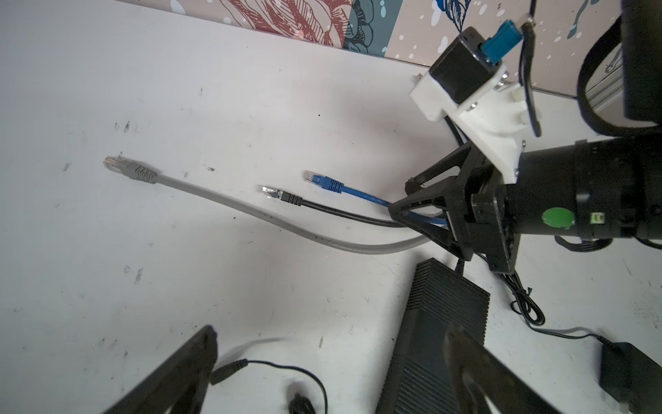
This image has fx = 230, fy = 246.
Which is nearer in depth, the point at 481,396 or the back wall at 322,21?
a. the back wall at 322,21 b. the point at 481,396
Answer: b
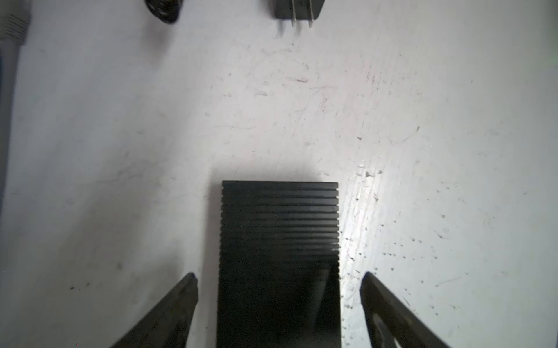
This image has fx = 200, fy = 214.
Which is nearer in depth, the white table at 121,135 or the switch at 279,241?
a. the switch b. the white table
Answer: a
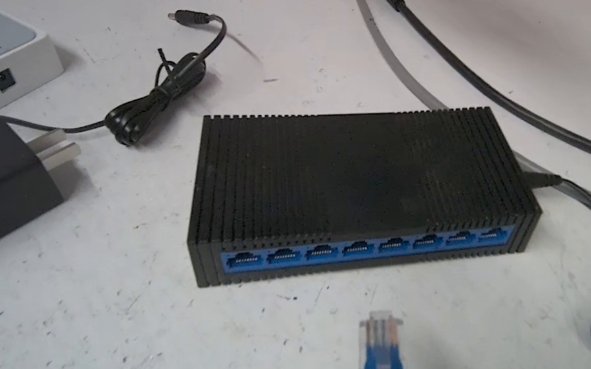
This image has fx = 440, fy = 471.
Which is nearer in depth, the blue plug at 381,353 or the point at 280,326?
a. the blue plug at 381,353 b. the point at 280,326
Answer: a
